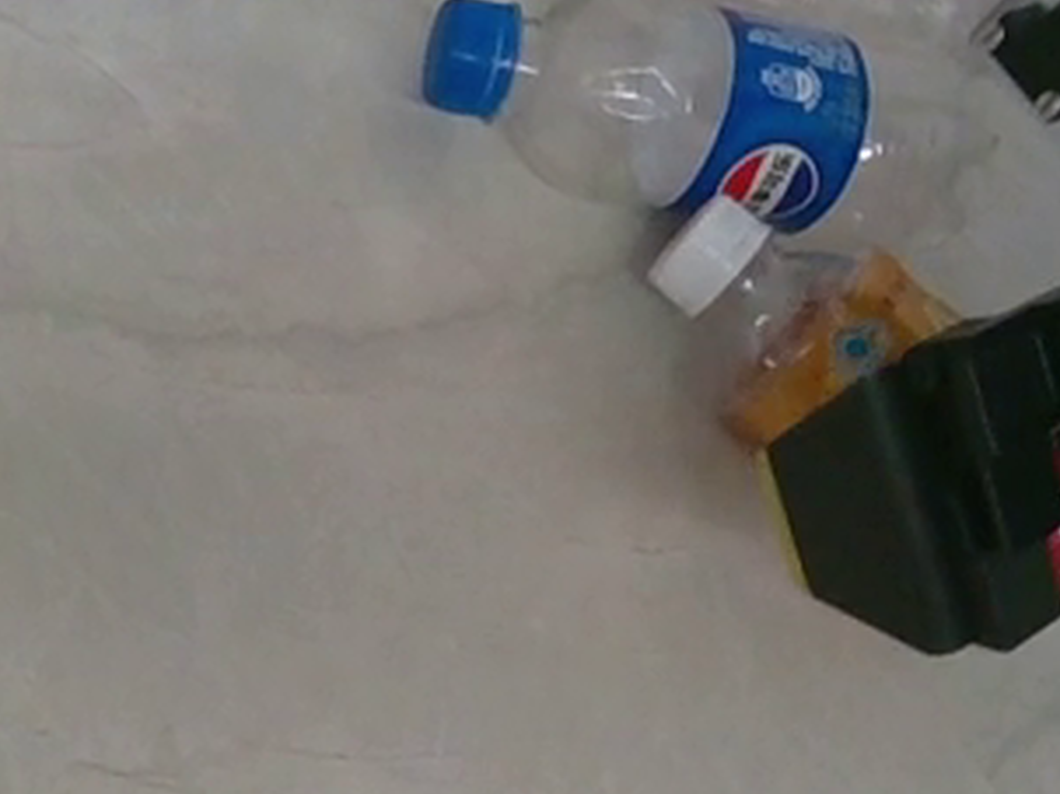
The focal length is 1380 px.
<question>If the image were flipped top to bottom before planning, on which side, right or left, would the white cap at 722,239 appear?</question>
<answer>Right</answer>
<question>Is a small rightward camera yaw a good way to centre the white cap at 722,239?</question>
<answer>Yes</answer>
